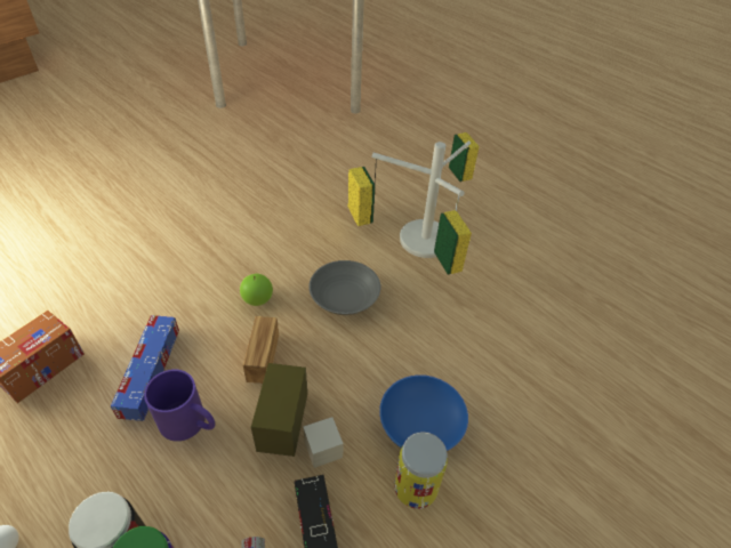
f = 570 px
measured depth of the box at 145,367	96.8 cm.
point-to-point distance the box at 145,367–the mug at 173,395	7.2 cm.
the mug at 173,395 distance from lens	95.0 cm.
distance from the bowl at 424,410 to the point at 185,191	77.7 cm.
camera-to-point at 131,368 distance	96.6 cm.
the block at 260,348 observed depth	98.7 cm.
